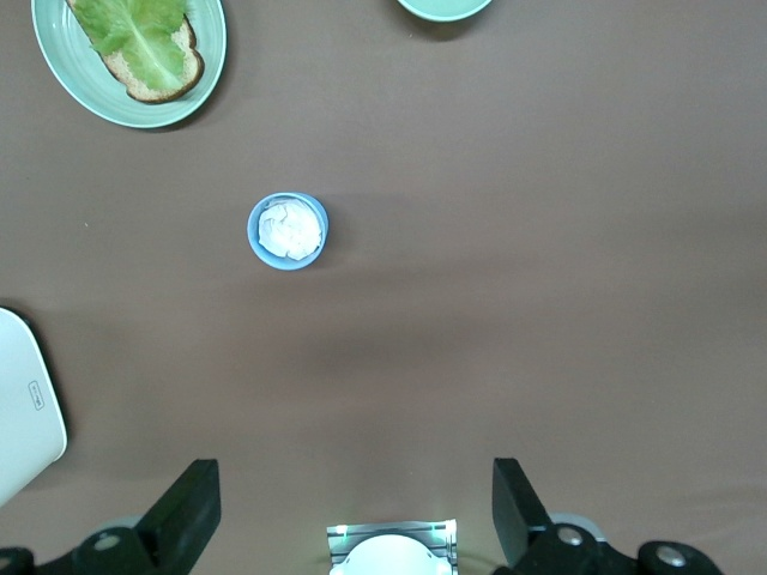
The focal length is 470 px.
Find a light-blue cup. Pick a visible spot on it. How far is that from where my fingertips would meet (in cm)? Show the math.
Where the fingertips would meet: pixel (358, 468), depth ≈ 16.4 cm
Light-blue cup: pixel (289, 264), depth ≈ 48.4 cm
Ahead = object depth - fingertip depth = 48.4 - 16.4 = 32.0 cm
Right of the fingertips ≈ -9.2 cm
Down from the fingertips ≈ -9.2 cm
Distance = sqrt(ahead^2 + right^2 + down^2) = sqrt(32.0^2 + (-9.2)^2 + (-9.2)^2) = 34.5 cm
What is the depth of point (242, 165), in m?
0.549
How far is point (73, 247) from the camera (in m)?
0.573
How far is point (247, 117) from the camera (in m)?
0.533
